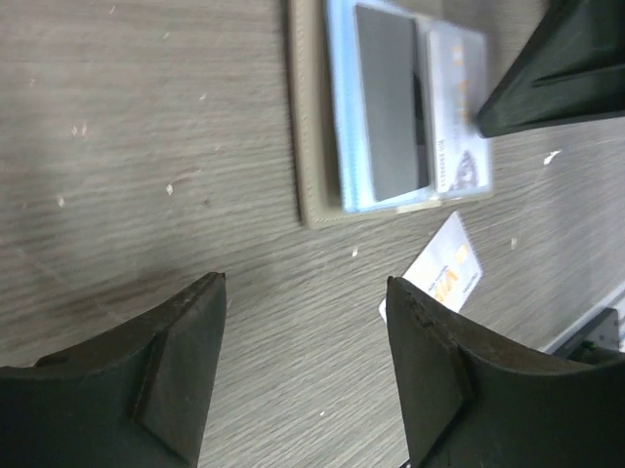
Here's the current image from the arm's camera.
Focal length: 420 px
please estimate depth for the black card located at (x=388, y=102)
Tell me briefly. Roughly 20.0 cm from the viewpoint.
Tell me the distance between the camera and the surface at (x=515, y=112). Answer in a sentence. That's 22.5 cm.
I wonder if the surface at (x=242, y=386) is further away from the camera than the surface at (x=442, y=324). yes
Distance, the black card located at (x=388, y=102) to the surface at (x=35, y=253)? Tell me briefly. 15.6 cm
